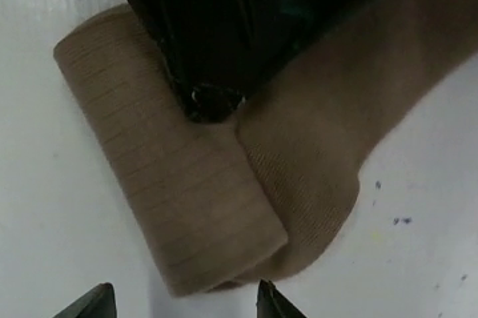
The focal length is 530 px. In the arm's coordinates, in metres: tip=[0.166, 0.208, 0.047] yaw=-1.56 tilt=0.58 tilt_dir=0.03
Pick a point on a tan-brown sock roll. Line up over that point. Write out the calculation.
Tan-brown sock roll: pixel (240, 200)
Where the gripper would land: (185, 288)
Gap right in the picture ~ 0.016 m
Gap up in the picture ~ 0.025 m
Picture right, in the arm's axes = (cos(yaw), sin(yaw)) = (cos(-1.56), sin(-1.56)) = (0.011, -1.000)
Picture up, in the arm's axes = (-sin(yaw), cos(yaw)) = (1.000, 0.011)
Move = gap right * picture right + gap up * picture up = 0.016 * (0.011, -1.000) + 0.025 * (1.000, 0.011) = (0.025, -0.016) m
New position = tip + move = (0.166, 0.208) + (0.025, -0.016) = (0.191, 0.192) m
Length of the move = sqrt(0.025**2 + (-0.016)**2) = 0.030 m
Lined up to begin with (within 0.02 m)? 0.030 >= 0.02, so no
